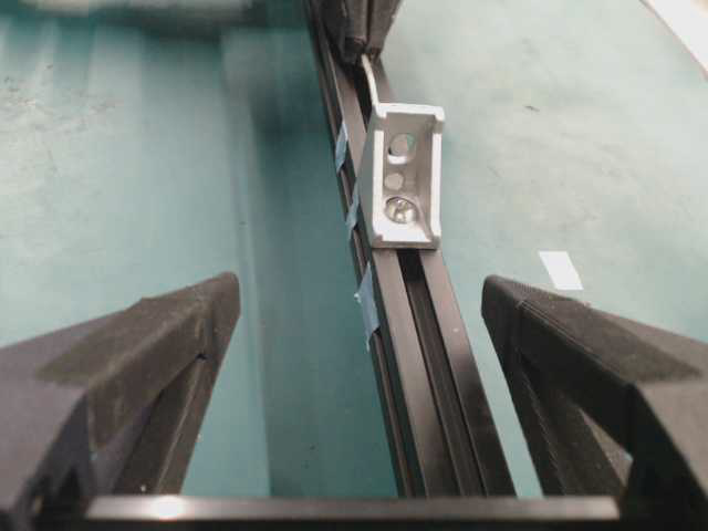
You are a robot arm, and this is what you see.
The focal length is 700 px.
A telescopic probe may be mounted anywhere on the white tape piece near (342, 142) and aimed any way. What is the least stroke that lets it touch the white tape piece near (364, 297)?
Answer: 5 cm
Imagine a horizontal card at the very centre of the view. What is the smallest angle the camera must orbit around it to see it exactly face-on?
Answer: 45 degrees
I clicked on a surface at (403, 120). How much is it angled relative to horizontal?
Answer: 82 degrees
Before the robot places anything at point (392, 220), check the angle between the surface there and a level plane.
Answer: 6 degrees
